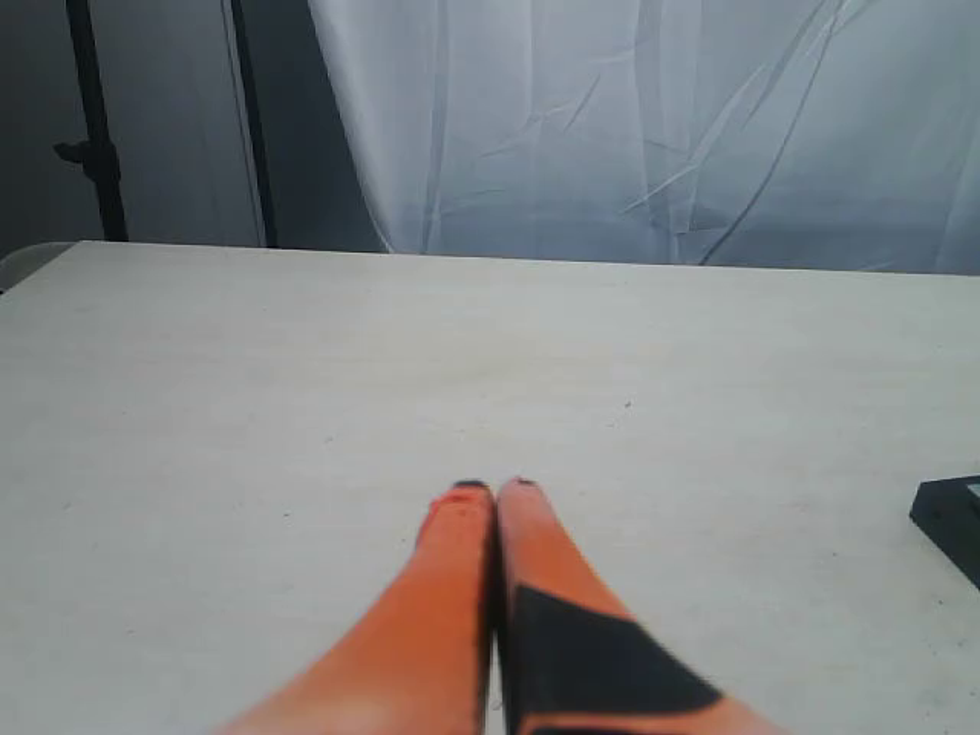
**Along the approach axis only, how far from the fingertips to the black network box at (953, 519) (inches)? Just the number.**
8.7

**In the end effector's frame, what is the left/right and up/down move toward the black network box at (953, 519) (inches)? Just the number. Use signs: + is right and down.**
(+9.0, +5.8)

